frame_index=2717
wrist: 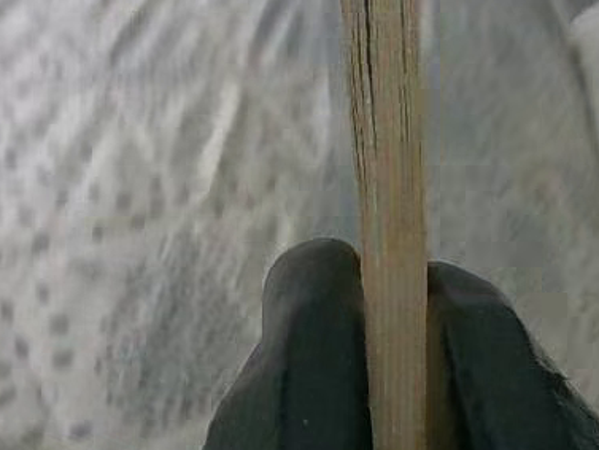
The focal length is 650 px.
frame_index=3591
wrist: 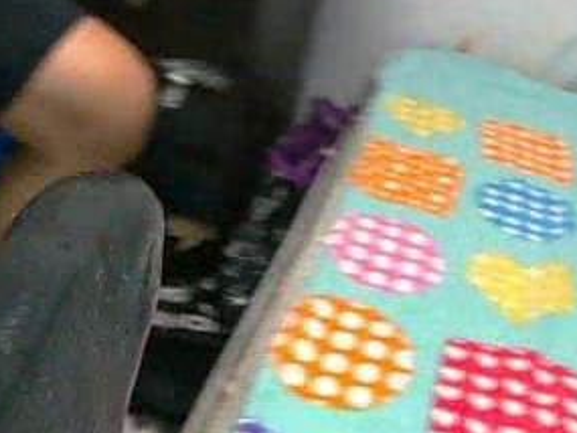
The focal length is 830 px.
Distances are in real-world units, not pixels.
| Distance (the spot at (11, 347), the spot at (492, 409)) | 66cm |
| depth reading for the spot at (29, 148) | 84cm |
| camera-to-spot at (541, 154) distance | 108cm |
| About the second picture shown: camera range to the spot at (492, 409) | 68cm |
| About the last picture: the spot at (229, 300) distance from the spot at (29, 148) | 33cm |
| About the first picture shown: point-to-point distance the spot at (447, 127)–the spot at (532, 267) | 13cm |
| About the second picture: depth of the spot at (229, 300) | 106cm |
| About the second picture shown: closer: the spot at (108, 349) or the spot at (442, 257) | the spot at (108, 349) |
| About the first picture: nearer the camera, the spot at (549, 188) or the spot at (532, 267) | the spot at (532, 267) |
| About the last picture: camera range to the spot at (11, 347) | 7cm |
